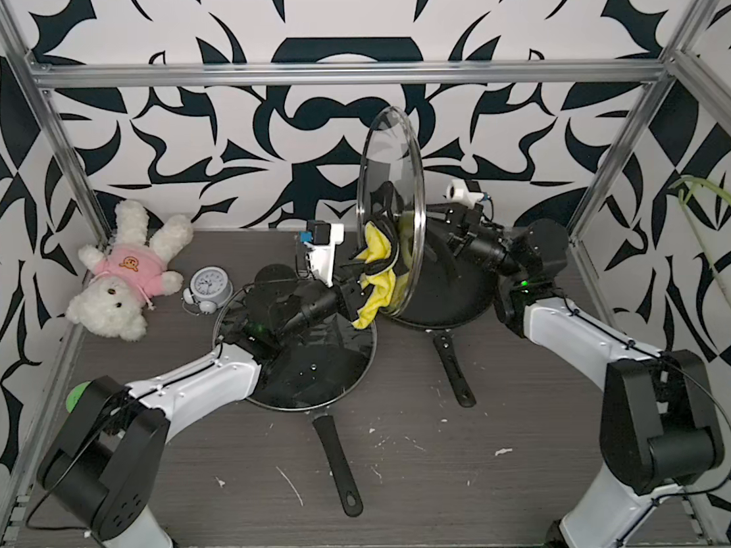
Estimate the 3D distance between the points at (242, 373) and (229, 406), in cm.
4.6
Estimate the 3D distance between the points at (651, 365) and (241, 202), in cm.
92.1
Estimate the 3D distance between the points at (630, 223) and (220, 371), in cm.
95.3
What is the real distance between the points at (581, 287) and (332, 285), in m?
0.728
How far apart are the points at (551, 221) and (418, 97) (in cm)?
46.7
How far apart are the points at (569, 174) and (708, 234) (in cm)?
34.8
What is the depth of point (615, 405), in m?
0.508
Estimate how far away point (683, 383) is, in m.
0.498
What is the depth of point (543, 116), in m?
1.039
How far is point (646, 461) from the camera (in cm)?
48.3
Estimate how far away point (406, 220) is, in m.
0.731
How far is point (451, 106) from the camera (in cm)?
102.5
